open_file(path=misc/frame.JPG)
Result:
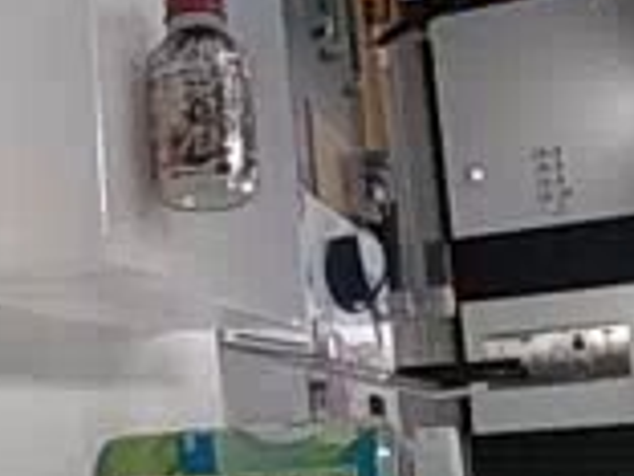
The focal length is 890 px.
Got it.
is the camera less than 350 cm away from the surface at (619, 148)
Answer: no
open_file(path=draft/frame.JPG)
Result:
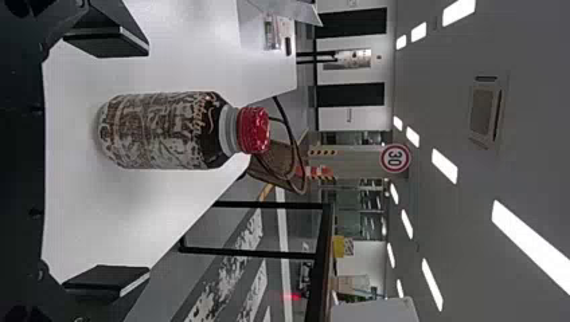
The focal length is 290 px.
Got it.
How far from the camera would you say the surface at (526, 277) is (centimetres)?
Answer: 284.4
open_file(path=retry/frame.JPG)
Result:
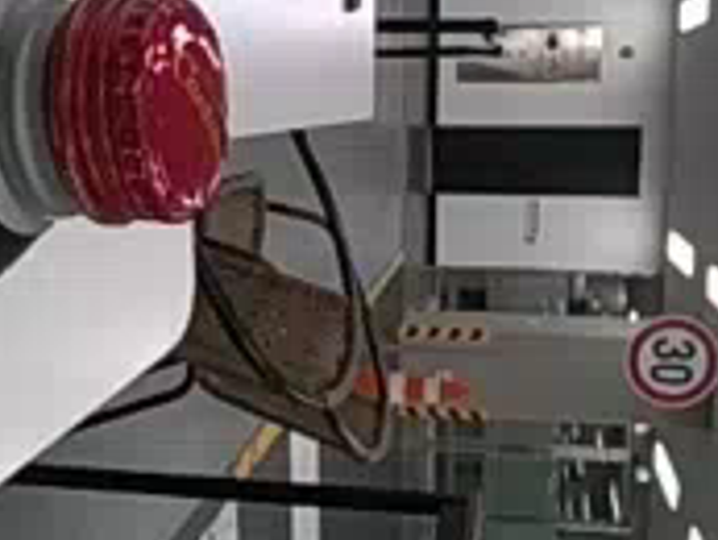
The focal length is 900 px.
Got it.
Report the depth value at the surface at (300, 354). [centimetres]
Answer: 134.5
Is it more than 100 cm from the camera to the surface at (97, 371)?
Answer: no
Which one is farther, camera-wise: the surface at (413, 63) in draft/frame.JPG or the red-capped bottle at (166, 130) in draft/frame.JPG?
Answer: surface at (413, 63) in draft/frame.JPG
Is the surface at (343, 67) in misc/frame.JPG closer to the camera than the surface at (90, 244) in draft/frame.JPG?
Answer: no
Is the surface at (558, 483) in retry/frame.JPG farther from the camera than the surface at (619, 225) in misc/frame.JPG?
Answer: yes
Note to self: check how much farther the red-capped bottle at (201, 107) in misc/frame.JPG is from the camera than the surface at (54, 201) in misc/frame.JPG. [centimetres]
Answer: 19.7
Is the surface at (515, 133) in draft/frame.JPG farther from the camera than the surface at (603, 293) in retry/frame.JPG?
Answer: no
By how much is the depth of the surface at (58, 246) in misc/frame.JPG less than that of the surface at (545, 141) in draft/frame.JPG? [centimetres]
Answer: 221.9
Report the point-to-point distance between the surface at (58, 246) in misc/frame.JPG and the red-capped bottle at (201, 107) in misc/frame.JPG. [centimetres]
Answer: 21.6
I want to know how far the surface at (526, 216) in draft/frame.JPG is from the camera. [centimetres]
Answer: 278.9
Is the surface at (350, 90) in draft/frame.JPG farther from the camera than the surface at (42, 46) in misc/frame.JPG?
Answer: yes
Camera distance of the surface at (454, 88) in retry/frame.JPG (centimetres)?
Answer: 883.2
